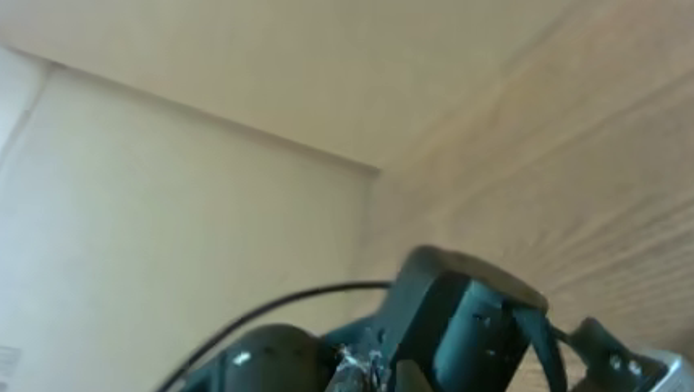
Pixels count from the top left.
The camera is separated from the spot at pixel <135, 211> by 0.95 metres.
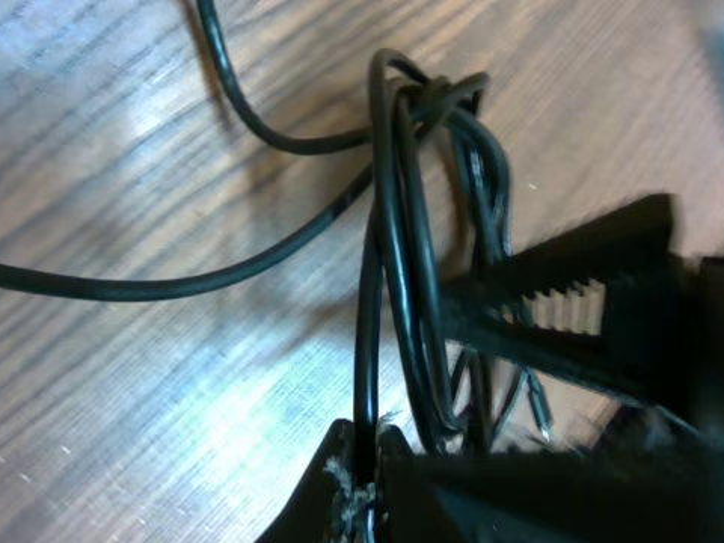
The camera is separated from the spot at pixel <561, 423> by 0.33 metres.
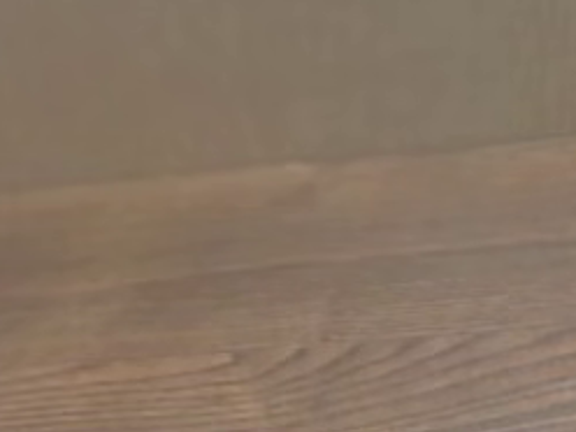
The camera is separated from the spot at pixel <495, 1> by 0.55 metres.
